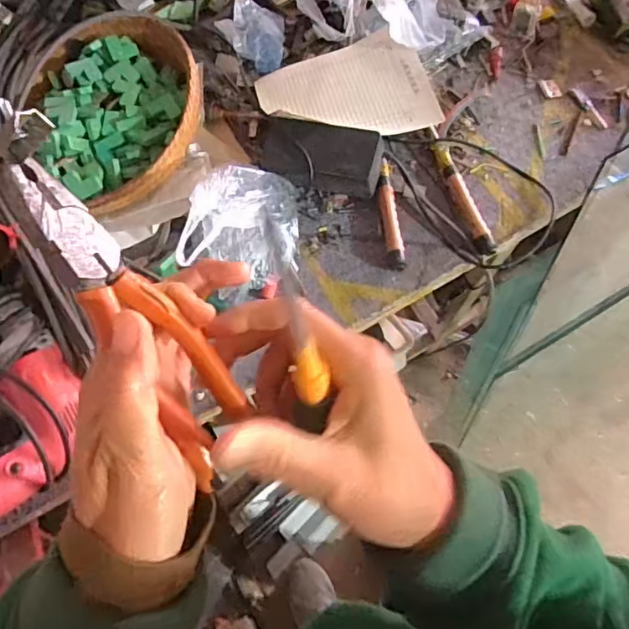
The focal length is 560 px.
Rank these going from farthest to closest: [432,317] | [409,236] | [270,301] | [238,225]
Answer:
1. [432,317]
2. [409,236]
3. [238,225]
4. [270,301]

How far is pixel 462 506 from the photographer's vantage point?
28.7cm

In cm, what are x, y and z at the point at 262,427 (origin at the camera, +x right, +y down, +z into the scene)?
(-2.1, 4.4, 23.8)

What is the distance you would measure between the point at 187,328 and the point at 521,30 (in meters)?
0.891

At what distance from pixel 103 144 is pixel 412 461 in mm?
671

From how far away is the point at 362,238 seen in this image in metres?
0.803

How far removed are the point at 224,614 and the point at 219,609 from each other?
18 millimetres

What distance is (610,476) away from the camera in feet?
4.750

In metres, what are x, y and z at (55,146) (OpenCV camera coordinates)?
(-0.357, -0.233, 0.736)

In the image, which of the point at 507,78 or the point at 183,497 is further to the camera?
the point at 507,78

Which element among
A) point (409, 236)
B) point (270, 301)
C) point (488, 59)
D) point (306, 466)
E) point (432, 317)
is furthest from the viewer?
point (432, 317)

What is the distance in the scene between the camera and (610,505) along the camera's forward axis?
1.434 meters

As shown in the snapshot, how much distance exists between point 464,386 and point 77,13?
1.216 m

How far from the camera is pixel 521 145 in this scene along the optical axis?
0.832m

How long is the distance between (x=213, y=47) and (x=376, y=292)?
20.01 inches

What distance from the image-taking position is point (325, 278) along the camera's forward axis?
77.9 cm

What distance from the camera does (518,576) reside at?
0.923ft

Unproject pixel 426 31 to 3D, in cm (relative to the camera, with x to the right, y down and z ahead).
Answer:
(16.9, -42.6, 78.2)

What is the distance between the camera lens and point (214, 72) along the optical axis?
881 mm

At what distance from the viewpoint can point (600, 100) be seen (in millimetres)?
869

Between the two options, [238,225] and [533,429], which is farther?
[533,429]

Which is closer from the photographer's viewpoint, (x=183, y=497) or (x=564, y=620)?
(x=183, y=497)

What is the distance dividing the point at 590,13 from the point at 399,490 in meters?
0.966
